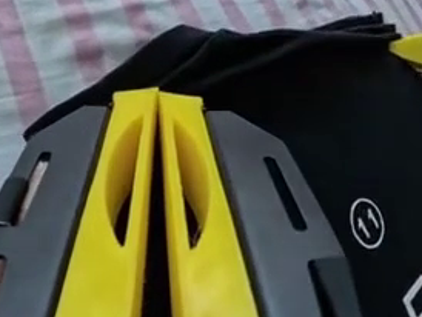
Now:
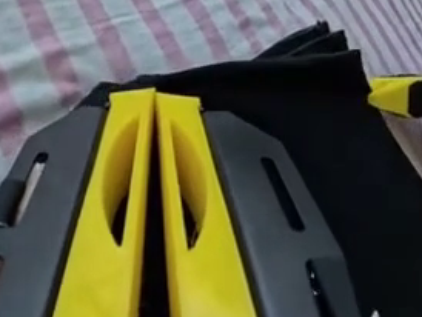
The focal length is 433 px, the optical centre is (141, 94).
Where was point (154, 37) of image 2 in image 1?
[220, 4]
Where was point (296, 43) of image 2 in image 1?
[345, 26]
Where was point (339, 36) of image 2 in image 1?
[389, 25]
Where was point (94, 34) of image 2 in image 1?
out of view
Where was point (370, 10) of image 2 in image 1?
out of view
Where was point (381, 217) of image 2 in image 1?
out of view
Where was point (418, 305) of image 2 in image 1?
out of view
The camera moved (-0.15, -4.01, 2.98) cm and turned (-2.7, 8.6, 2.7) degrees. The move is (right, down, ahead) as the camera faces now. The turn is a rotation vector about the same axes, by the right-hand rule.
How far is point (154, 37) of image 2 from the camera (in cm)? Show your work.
Same point in image 1: (220, 4)
Lens distortion: small
With the camera's turn undone = (220, 4) rotated by (2.7, -8.6, -2.7) degrees = (150, -18)
Disparity in y = -18 - 37 = -55 px
Pixels from centre = -18 - 94 = -112 px
Depth = (focal length × move down - pixels from centre × move ahead) / disparity = (433 × (-4.01) - (-112) × 2.98) / (-55) = (-1736.33 - (-333.76)) / (-55) = -1402.57 / (-55) = 25.5 cm
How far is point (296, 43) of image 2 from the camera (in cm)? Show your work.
Same point in image 1: (345, 26)
Lens distortion: too large to triangulate
Estimated depth ≈ 31.0 cm
